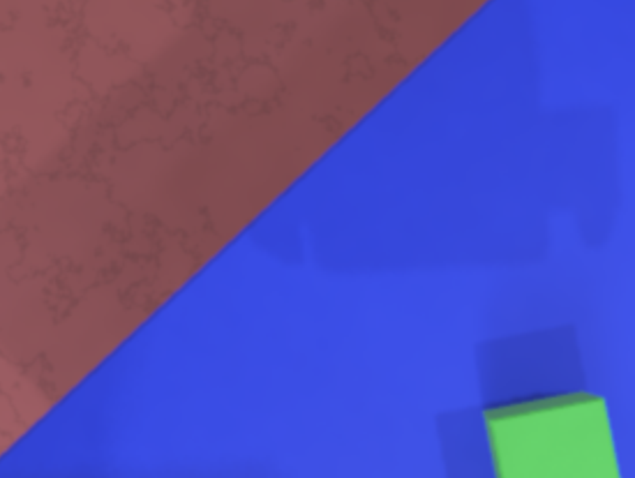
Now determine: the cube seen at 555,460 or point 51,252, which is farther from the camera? Point 51,252, I'd say.
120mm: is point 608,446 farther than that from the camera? yep
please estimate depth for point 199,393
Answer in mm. Estimated at 231mm.
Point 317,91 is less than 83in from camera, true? yep
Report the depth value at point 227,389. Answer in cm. Maybe 23.0cm.
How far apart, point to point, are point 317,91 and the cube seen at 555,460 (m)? My estimate is 0.837m.
